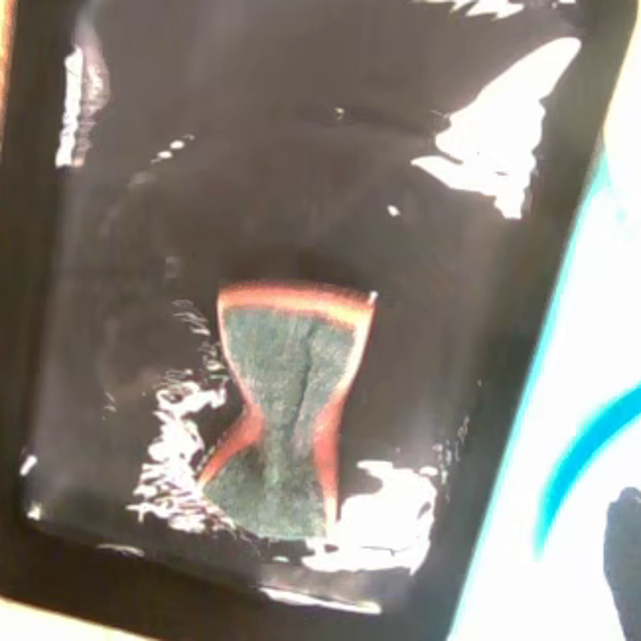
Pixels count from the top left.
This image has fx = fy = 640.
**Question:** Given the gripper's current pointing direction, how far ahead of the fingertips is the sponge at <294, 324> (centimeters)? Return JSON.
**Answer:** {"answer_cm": 12.6}

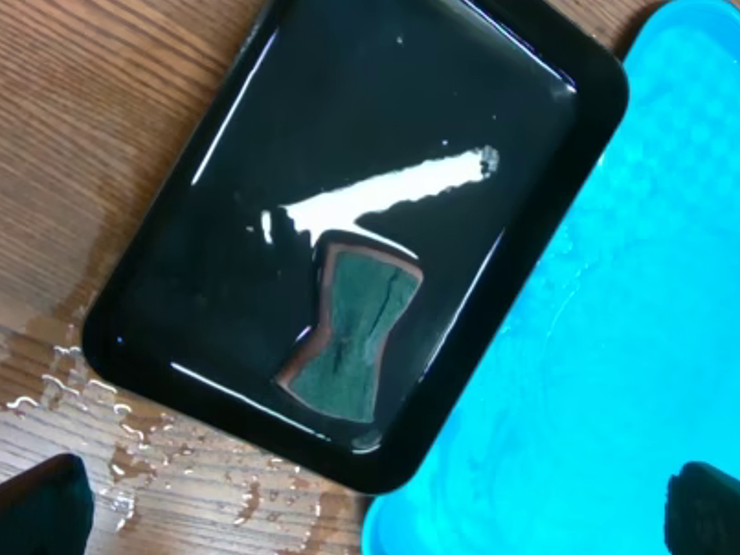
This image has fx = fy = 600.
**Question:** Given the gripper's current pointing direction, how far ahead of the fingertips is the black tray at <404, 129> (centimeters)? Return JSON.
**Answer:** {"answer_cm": 25.9}

